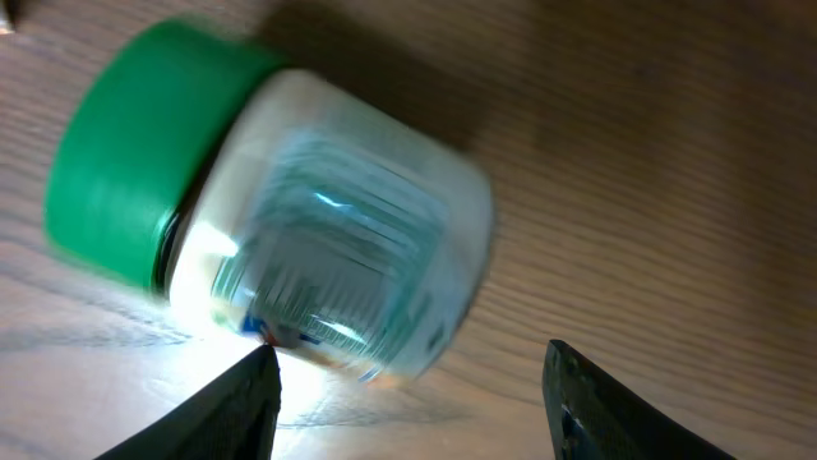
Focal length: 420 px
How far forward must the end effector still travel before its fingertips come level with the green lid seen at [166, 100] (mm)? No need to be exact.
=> Approximately 23 mm.
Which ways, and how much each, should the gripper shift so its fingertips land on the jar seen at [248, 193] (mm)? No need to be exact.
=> 33 mm to the left, 41 mm up and 11 mm forward to reach the jar seen at [248, 193].
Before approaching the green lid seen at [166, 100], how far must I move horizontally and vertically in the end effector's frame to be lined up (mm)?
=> To line the gripper up with the green lid seen at [166, 100] in its own frame, it should move 53 mm to the left and 59 mm up.
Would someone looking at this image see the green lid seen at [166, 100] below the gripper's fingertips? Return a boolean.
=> False.
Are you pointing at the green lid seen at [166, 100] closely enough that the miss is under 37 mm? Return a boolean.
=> false
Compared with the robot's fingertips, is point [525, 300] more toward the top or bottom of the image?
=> Point [525, 300] is nearer the top of the image than the robot's fingertips.
